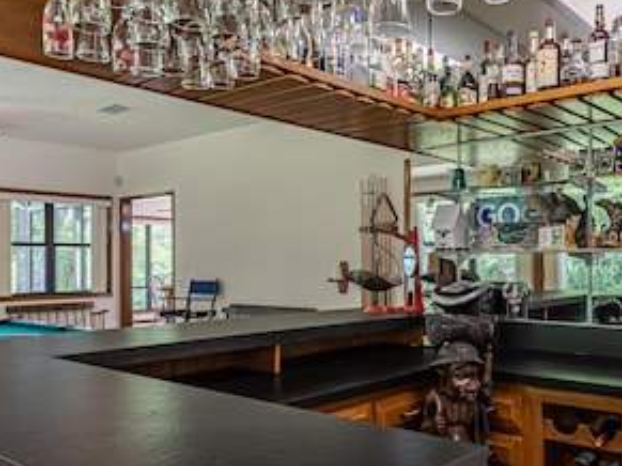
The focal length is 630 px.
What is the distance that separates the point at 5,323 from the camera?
6443 mm

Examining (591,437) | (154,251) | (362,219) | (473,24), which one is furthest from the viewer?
(154,251)

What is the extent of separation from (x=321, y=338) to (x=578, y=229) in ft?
4.34

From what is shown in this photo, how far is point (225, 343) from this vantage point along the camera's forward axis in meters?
2.26

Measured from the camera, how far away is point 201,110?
676 cm

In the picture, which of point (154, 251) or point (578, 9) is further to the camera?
point (154, 251)

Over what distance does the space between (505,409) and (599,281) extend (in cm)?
93

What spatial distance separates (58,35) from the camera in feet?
6.44

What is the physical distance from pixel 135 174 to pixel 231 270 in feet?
8.26

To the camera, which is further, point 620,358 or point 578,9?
point 578,9

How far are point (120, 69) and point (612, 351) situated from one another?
89.6 inches

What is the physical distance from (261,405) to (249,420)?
0.38 feet

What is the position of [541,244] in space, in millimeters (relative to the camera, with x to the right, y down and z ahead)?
(1141, 58, 2971)

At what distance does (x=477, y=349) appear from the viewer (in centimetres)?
235

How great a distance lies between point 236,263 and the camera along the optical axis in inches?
291

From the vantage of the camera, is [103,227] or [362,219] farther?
[103,227]

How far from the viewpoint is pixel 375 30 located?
1925mm

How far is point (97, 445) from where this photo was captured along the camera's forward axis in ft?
3.09

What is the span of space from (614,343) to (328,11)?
73.0 inches

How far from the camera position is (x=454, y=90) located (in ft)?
9.73

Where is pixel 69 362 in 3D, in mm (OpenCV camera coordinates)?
(-660, 365, 1874)

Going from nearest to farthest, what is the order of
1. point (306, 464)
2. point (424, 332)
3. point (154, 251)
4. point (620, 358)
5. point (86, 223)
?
point (306, 464)
point (620, 358)
point (424, 332)
point (86, 223)
point (154, 251)

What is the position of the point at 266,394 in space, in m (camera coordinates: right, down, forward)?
(-0.14, 0.55, 2.17)
